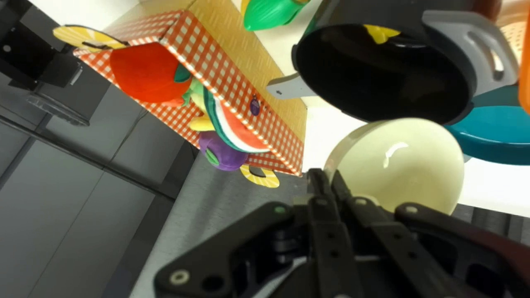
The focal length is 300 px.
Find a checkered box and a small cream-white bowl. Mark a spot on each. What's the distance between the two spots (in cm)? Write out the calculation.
Checkered box: pixel (244, 82), depth: about 33.2 cm
Small cream-white bowl: pixel (405, 162), depth: about 18.1 cm
Offset across the image: about 13.4 cm
Depth offset = 33.2 - 18.1 = 15.1 cm
Straight-line distance = sqrt(offset across the image^2 + depth offset^2) = sqrt(13.4^2 + 15.1^2) = 20.2 cm
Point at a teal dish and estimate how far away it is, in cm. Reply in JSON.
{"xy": [492, 132], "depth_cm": 34.8}
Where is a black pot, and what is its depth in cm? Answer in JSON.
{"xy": [385, 82], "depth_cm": 26.2}
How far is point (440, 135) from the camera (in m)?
0.17
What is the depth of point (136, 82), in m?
0.31
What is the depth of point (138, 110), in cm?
248.7
